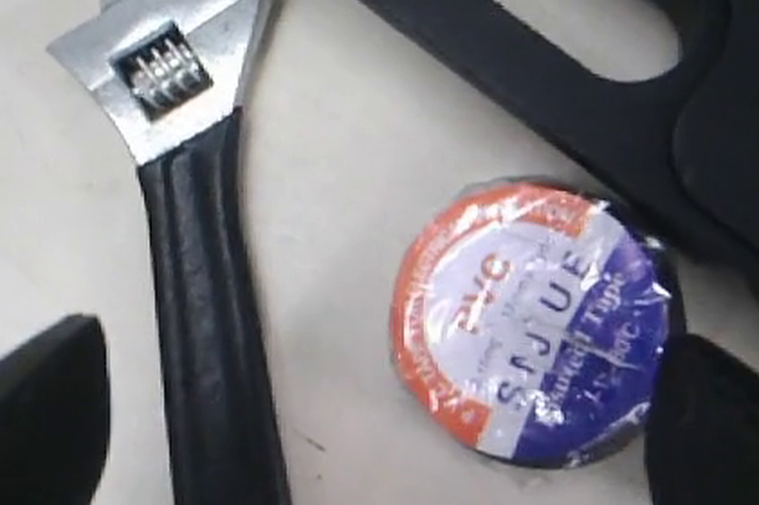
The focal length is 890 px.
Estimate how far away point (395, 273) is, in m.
0.18
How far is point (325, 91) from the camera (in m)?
0.19
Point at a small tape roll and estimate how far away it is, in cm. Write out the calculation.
Pixel: (538, 320)
Edge pixels: (477, 450), (583, 197)
Size in the image = sqrt((583 - 477)^2 + (450 - 197)^2) = 274 px
True size: about 5.0 cm
Distance = focal length * true size / size in the image = 890 * 5.0 / 274 = 16.2 cm
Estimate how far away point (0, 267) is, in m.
0.19
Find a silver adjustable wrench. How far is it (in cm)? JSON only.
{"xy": [190, 130], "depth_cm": 18.4}
